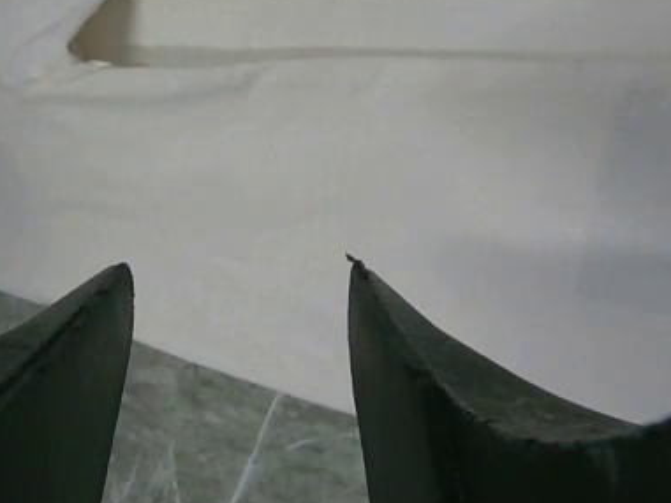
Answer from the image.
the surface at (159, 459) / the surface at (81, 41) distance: 19 centimetres.
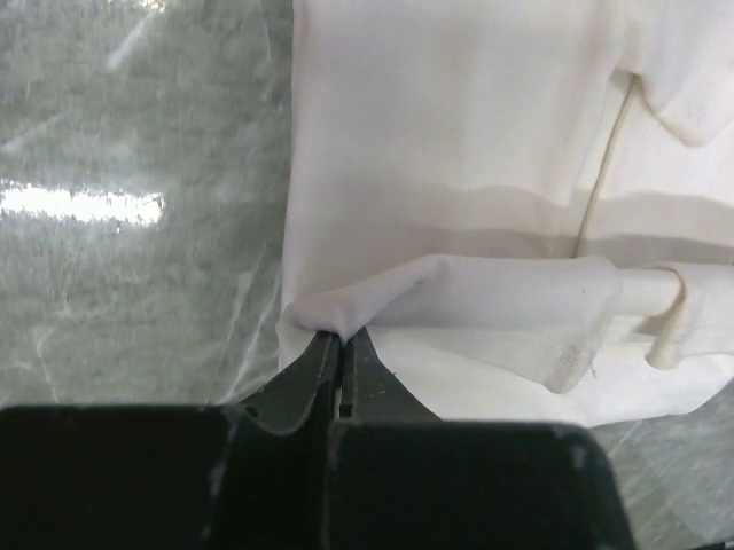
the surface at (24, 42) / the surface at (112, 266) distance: 8 centimetres.
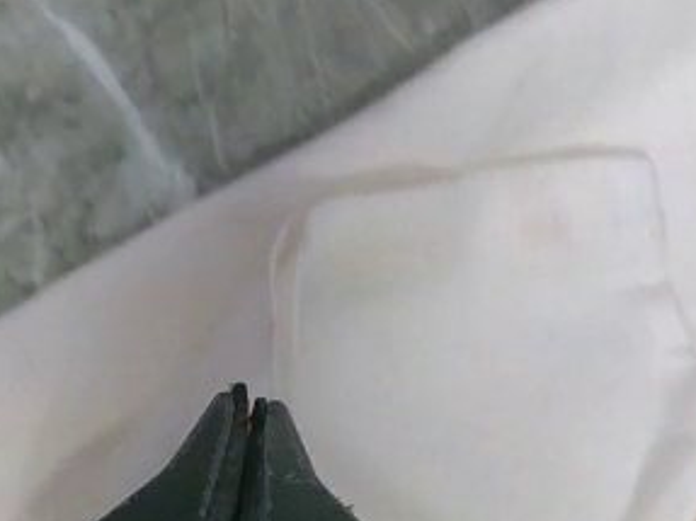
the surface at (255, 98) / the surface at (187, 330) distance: 6 centimetres.
